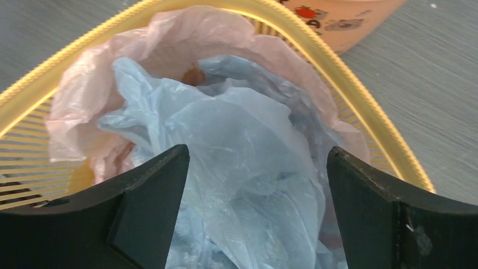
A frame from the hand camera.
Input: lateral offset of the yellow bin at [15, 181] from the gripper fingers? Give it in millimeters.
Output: Should be 170 millimeters left.
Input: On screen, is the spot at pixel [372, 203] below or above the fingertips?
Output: In the picture, the spot at pixel [372, 203] is below the fingertips.
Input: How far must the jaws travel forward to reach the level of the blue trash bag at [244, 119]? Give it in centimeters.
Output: Approx. 3.2 centimeters.
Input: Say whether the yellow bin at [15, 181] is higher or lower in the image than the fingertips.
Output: In the image, the yellow bin at [15, 181] appears lower than the fingertips.
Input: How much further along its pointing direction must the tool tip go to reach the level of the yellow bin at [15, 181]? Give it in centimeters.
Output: Looks like 0.9 centimeters.
